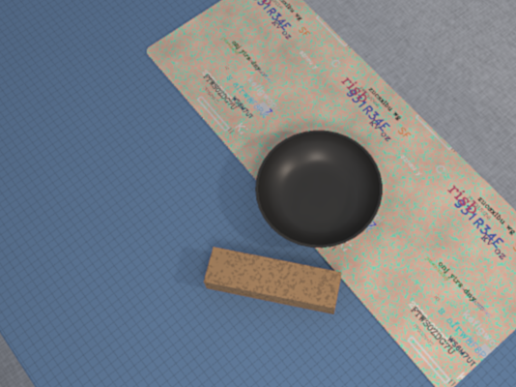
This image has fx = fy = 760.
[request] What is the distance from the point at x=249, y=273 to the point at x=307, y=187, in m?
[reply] 0.12
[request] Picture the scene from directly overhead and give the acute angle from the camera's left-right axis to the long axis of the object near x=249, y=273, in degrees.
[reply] 13
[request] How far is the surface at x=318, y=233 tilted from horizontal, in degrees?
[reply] 32
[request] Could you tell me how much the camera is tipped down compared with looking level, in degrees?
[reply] 67
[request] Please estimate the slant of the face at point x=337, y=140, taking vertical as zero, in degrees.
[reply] 31
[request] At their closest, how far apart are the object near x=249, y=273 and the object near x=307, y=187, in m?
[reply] 0.02
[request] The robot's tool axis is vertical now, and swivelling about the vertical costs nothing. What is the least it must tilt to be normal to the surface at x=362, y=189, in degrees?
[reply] 37
